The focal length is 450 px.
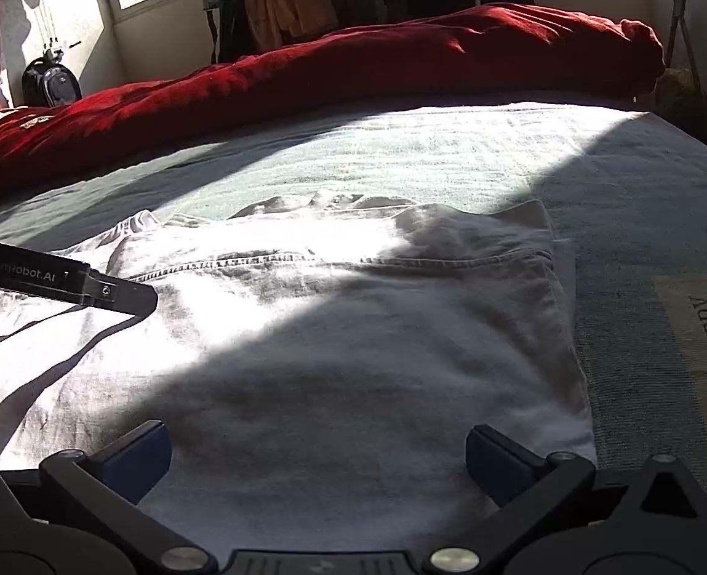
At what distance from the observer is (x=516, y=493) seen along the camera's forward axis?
0.096 metres

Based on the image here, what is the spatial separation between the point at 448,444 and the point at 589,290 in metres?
0.124

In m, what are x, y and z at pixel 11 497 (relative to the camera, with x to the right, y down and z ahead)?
(-0.058, 0.035, 0.057)

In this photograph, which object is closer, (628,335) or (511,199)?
(628,335)

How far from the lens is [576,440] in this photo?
0.443 feet

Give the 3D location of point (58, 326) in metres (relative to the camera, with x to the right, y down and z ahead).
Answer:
(-0.187, 0.022, 0.249)

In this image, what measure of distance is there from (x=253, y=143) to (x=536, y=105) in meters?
0.394

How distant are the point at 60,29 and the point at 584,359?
8.552 feet

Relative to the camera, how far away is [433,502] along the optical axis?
5.04 inches

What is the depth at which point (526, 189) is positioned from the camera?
332mm

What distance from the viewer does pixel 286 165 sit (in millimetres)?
462

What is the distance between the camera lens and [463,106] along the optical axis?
607 mm

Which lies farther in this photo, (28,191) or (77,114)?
(77,114)

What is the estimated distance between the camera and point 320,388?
0.578 feet

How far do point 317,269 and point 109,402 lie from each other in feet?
0.409

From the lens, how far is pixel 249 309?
22.8 centimetres

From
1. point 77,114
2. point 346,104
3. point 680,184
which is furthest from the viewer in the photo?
point 77,114

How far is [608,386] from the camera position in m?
0.163

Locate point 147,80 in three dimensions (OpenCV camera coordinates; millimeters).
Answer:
(-1159, -1218, 2286)

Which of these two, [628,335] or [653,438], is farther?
[628,335]

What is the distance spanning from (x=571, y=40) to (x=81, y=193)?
2.709 ft

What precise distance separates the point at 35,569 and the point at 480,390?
0.505ft

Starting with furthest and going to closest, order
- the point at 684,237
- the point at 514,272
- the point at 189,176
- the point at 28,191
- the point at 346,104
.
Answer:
the point at 28,191 → the point at 346,104 → the point at 189,176 → the point at 684,237 → the point at 514,272
